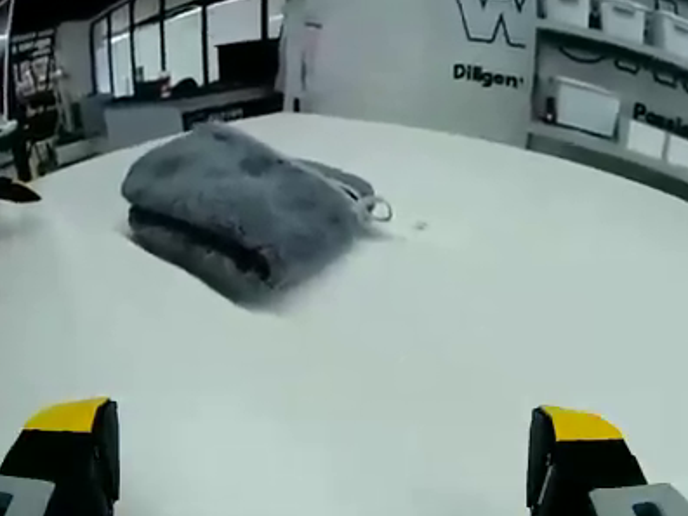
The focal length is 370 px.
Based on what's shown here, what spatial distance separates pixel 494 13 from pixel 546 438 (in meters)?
2.663

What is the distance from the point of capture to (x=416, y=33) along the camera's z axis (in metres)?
2.207

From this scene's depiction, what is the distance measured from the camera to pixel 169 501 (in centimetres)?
12.3

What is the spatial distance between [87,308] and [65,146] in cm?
467.5

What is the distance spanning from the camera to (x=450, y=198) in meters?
0.466

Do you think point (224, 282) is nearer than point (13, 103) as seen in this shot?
Yes

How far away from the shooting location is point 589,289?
0.283 metres

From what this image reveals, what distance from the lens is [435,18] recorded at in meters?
2.101

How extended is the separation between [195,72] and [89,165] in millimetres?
4212

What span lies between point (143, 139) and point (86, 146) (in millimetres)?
2260

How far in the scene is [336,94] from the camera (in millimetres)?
2602

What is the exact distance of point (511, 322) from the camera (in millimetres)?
247

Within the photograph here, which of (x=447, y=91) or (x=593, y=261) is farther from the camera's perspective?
(x=447, y=91)

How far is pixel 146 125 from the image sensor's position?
2183 millimetres

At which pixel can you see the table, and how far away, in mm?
(522,313), 255 mm

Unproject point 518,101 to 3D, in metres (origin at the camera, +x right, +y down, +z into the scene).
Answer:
(1.193, -1.028, 2.117)

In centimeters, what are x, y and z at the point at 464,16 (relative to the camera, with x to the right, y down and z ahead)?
(85.8, -162.1, 201.5)

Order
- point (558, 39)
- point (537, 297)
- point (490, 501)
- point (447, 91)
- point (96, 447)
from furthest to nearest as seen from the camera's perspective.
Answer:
1. point (447, 91)
2. point (558, 39)
3. point (537, 297)
4. point (490, 501)
5. point (96, 447)
